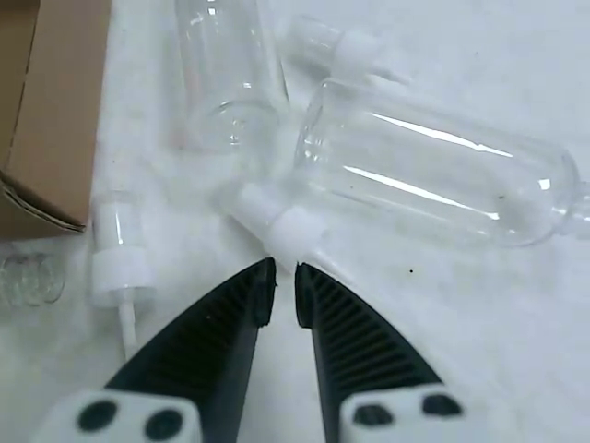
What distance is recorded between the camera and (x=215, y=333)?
10.3cm

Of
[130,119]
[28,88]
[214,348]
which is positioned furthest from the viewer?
[130,119]

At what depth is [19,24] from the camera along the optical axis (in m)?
0.231

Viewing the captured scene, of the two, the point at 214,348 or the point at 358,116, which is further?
the point at 358,116

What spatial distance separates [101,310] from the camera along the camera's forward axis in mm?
169

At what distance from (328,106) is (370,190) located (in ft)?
0.156

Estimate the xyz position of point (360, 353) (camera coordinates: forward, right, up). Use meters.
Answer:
(0.097, 0.013, -0.031)

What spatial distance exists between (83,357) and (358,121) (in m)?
0.154

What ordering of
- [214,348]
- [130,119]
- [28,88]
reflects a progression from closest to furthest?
[214,348]
[28,88]
[130,119]

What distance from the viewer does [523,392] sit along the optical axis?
0.519 feet

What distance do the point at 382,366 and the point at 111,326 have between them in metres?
0.121

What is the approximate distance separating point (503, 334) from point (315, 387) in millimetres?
77

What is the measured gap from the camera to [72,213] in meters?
0.171

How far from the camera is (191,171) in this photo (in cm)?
19.0

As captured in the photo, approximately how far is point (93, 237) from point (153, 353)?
4.12 inches

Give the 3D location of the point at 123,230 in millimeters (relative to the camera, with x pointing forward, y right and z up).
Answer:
(177, -76, -4)

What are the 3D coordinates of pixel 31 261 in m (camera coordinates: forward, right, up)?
(0.176, -0.114, -0.017)

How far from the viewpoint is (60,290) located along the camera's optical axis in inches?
6.75

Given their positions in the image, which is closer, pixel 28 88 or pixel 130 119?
pixel 28 88

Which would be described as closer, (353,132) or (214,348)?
(214,348)

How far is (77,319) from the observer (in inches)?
6.57

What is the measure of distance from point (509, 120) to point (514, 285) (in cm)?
7.9

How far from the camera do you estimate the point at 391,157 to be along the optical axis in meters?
0.192
